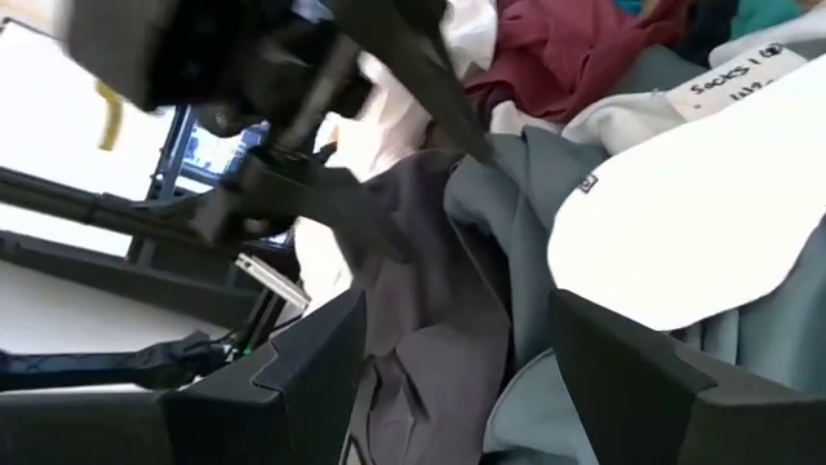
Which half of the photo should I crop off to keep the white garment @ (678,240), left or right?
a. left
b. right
a
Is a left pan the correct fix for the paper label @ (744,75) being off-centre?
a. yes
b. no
b
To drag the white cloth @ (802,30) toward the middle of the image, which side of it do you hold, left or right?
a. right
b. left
b
